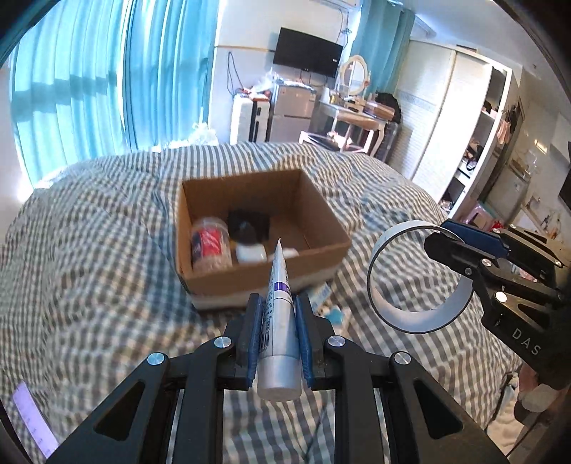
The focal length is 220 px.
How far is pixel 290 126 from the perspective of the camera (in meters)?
1.877

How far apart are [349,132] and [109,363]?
1678 mm

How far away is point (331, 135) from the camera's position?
170.0 centimetres

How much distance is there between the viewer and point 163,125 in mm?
1818

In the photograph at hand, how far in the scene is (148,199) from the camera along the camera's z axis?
0.422 m

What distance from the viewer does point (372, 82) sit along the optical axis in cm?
195.5

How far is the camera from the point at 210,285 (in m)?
0.236

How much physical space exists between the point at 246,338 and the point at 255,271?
6.55 inches

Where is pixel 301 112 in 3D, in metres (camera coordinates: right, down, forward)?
(0.228, -1.257, 1.819)

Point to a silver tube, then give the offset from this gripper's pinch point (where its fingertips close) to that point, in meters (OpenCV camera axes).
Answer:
[279, 321], offset (0.002, 0.000, -0.036)

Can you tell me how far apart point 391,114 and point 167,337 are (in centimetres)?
273.6

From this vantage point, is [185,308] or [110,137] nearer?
[185,308]

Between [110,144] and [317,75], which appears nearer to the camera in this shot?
[110,144]

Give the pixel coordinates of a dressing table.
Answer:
(357, 114)

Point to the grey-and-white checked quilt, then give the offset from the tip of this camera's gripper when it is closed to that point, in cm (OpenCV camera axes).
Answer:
[89,250], offset (-28.2, -2.7, 11.0)

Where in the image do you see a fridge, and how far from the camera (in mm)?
(289,111), 1766 mm

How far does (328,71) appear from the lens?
1790mm

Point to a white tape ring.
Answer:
(414, 278)

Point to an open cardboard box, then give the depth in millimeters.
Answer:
(328,228), 331 millimeters

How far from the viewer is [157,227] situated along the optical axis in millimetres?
375

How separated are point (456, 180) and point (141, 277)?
293.9 centimetres

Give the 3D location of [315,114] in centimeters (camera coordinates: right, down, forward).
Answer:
(42.1, -143.2, 209.4)

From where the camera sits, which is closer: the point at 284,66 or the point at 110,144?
the point at 110,144
